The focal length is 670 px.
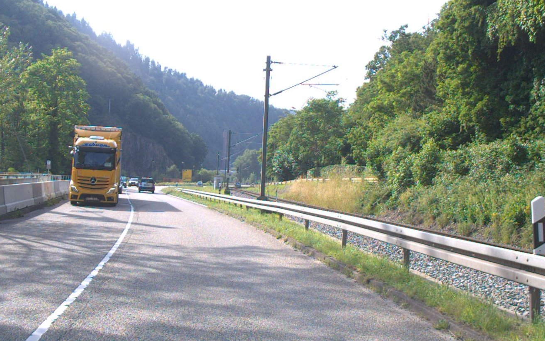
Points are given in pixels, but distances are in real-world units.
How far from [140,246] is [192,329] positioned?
859cm

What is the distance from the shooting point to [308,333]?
6749 millimetres

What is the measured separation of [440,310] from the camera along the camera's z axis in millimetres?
7707

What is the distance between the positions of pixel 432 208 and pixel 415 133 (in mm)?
15848

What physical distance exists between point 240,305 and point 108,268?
3.81m

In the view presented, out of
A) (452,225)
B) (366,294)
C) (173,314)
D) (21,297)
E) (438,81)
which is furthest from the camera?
(438,81)

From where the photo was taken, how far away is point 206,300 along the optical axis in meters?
8.61

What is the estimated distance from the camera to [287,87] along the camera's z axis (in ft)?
116

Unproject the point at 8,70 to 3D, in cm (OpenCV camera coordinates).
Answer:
(-1035, -374, 2569)

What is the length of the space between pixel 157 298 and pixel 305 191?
47.9 m

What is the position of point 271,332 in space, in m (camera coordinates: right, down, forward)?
(-0.01, 1.58, 6.85)

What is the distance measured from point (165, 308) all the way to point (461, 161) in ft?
70.5

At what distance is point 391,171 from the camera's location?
114 feet

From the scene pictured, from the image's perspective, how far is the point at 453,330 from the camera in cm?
713

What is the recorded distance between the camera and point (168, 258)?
42.8 feet

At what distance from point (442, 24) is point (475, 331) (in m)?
29.2

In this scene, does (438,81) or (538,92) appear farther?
(438,81)

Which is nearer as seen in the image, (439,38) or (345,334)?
(345,334)

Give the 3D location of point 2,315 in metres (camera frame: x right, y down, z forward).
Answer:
(-3.03, 1.55, 7.33)

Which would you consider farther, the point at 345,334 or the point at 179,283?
the point at 179,283

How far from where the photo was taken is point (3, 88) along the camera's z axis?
87.5 feet

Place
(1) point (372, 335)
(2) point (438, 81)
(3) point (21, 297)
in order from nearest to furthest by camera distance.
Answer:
(1) point (372, 335) < (3) point (21, 297) < (2) point (438, 81)

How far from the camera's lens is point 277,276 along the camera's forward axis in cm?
1083
